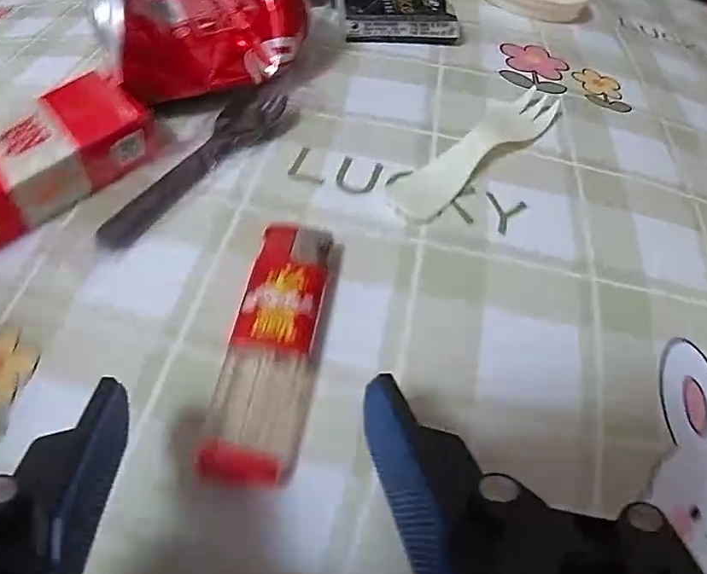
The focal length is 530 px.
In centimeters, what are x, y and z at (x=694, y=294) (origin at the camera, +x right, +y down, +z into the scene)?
(13.8, 0.5, 17.8)

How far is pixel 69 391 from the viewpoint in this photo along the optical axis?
14.0 centimetres

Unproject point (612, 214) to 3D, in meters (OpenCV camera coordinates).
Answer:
(0.110, -0.028, 0.200)

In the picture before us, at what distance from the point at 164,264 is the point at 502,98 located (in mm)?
180

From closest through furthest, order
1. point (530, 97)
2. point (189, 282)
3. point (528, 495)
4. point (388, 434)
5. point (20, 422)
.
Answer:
1. point (528, 495)
2. point (388, 434)
3. point (20, 422)
4. point (189, 282)
5. point (530, 97)

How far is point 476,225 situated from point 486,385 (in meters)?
0.064

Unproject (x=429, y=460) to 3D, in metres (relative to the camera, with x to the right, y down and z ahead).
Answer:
(0.014, 0.030, 0.087)

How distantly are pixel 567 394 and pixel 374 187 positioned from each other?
104 millimetres

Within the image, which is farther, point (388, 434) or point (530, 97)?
point (530, 97)

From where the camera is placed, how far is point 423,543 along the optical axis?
3.10 inches

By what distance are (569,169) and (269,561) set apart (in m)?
0.192

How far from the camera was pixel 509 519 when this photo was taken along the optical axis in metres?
0.072

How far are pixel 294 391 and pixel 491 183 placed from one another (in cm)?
11.8

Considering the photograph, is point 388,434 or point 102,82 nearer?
point 388,434

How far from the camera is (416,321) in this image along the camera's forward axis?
0.165 metres

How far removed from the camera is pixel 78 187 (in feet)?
0.595

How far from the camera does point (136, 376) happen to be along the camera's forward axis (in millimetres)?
146

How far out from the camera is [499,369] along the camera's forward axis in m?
0.156

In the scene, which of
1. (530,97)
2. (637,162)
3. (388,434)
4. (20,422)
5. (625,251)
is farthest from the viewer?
(530,97)

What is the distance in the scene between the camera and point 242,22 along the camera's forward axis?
0.214 metres

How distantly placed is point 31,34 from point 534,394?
0.368 metres

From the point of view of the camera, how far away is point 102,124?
0.181m

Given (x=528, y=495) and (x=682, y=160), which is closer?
(x=528, y=495)
